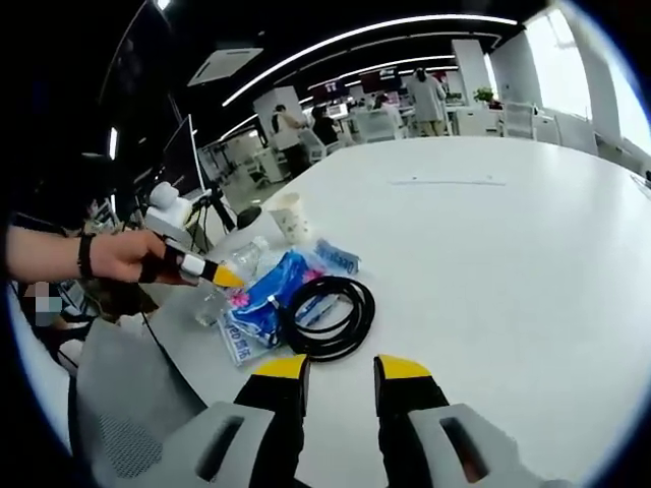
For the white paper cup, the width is 5.5 cm.
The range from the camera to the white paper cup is 36.1 cm.
